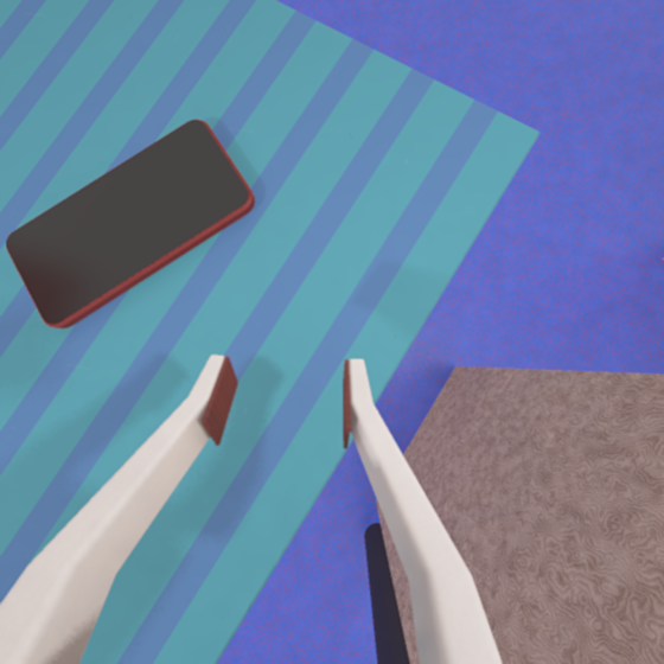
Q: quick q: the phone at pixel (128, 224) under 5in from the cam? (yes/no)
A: no
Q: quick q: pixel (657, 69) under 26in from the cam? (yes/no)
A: no
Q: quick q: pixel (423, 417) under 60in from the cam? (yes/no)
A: yes
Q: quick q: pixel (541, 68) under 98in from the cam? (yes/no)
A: yes
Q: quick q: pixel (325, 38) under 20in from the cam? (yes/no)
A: yes
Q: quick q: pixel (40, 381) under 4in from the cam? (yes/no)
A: no
